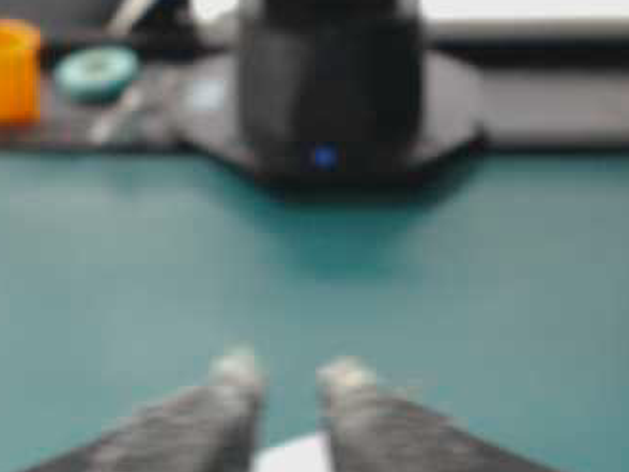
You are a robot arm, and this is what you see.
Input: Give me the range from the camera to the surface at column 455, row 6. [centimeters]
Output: 111.5 centimeters.
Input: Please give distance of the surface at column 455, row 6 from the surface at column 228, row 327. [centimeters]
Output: 53.8 centimeters.
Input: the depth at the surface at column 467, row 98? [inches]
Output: 34.2 inches.
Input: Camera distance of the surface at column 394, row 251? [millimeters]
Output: 740 millimeters.
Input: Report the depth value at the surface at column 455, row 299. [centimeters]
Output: 69.7 centimeters.
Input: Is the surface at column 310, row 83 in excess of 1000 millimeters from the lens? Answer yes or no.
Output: No.
